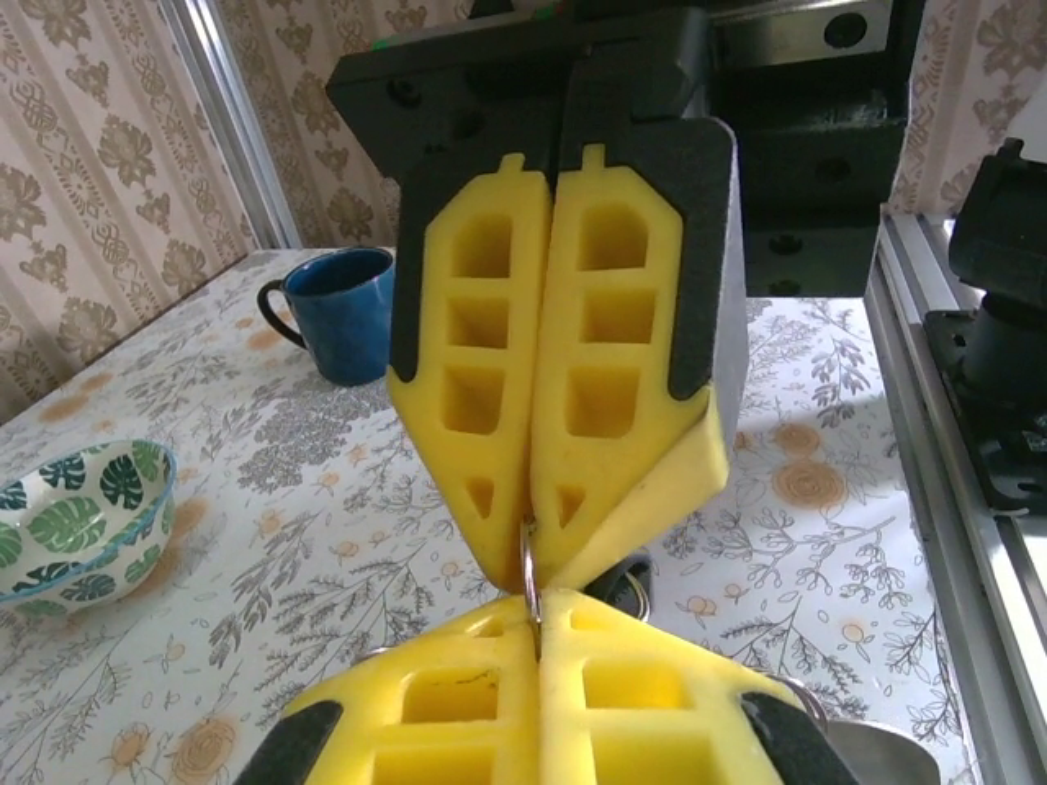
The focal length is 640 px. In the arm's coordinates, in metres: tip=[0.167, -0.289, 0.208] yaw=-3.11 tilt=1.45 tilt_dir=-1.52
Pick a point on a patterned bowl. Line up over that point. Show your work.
Patterned bowl: pixel (82, 540)
Going straight down, the gripper lands at: (541, 626)
Gap right in the picture ≈ -0.313 m
Gap up in the picture ≈ 0.223 m
Picture right, in the arm's axes = (cos(yaw), sin(yaw)) = (cos(-3.11), sin(-3.11)) = (-1.000, -0.032)
Picture up, in the arm's axes = (-sin(yaw), cos(yaw)) = (0.032, -1.000)
Move = gap right × picture right + gap up × picture up = -0.313 × (-1.000, -0.032) + 0.223 × (0.032, -1.000) = (0.320, -0.213) m
New position = tip + move = (0.167, -0.289) + (0.320, -0.213) = (0.487, -0.502) m
Distance to move = √(0.320² + (-0.213)²) = 0.384 m
Lined up before the move (within 0.02 m)? 0.384 ≥ 0.02, so no
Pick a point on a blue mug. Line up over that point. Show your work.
Blue mug: pixel (347, 344)
Going straight down, the gripper lands at: (541, 626)
Gap right in the picture ≈ -0.167 m
Gap up in the picture ≈ 0.377 m
Picture right, in the arm's axes = (cos(yaw), sin(yaw)) = (cos(-3.11), sin(-3.11)) = (-1.000, -0.032)
Picture up, in the arm's axes = (-sin(yaw), cos(yaw)) = (0.032, -1.000)
Move = gap right × picture right + gap up × picture up = -0.167 × (-1.000, -0.032) + 0.377 × (0.032, -1.000) = (0.179, -0.372) m
New position = tip + move = (0.167, -0.289) + (0.179, -0.372) = (0.346, -0.661) m
Distance to move = √(0.179² + (-0.372)²) = 0.413 m
Lined up before the move (within 0.02 m)? 0.413 ≥ 0.02, so no
